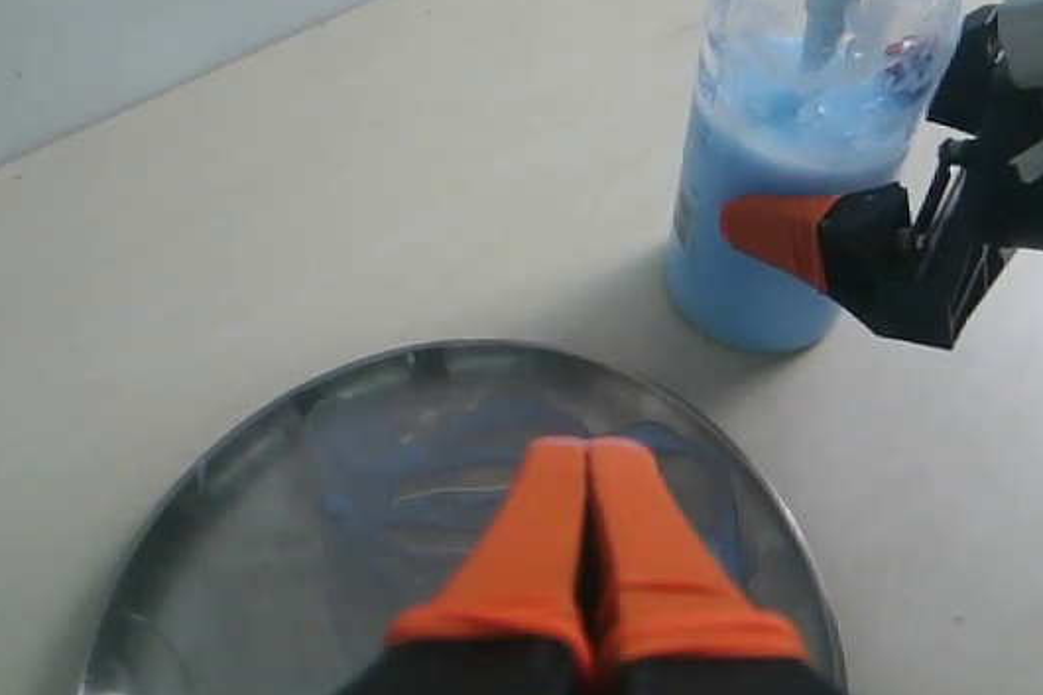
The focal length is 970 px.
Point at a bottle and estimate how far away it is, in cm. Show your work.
Position in the image: (776, 168)
Edges: (704, 40), (916, 130)
Size in pixels = √((916 − 704)² + (130 − 40)²) = 230 px
Real size ≈ 7.7 cm
Depth = focal length × real size / size in pixels = 970 × 7.7 / 230 = 32.5 cm
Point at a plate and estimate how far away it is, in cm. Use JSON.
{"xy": [178, 603], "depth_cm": 35.9}
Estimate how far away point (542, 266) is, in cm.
46.7
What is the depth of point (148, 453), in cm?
40.2
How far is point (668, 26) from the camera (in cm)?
58.3
